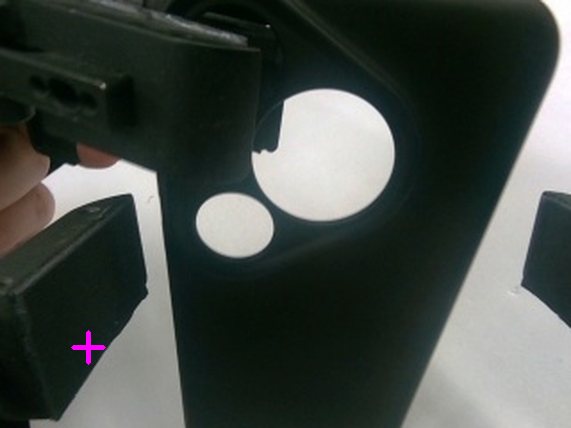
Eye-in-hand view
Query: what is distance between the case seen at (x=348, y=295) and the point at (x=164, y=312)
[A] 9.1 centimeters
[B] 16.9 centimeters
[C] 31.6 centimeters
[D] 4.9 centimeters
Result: B
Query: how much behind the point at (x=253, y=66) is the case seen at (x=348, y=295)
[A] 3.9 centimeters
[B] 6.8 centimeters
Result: B
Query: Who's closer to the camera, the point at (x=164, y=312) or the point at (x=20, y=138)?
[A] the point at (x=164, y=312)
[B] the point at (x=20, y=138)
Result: B
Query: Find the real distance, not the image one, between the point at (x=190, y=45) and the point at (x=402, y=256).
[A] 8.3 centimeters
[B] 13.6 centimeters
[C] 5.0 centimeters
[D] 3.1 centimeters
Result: A
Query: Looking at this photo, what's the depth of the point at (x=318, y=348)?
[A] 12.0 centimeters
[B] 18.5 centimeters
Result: A
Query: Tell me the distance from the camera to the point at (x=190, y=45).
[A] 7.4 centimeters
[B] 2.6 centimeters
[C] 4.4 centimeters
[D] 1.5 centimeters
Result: C
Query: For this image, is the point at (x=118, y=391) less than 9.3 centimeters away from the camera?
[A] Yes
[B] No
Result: B
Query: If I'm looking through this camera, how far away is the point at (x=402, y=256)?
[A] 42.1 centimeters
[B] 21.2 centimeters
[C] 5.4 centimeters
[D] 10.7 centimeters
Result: D
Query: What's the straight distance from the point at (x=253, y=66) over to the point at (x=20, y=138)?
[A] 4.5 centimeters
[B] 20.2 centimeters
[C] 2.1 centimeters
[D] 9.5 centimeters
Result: D
